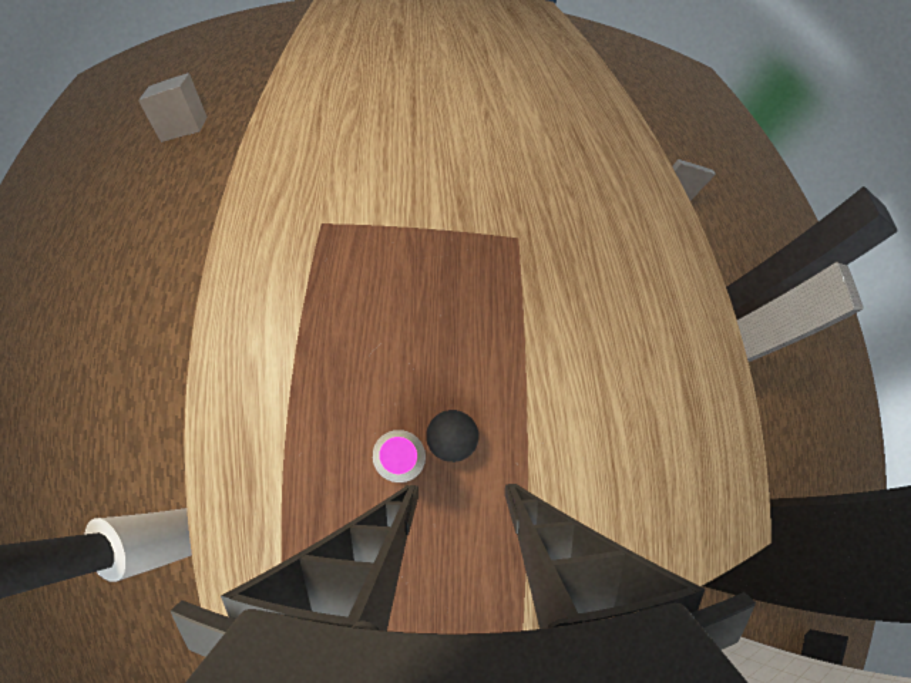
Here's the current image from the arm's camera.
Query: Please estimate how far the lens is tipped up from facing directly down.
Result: 20 degrees
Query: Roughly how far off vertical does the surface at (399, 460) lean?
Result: 90 degrees
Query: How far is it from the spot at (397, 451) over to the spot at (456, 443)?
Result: 4 in
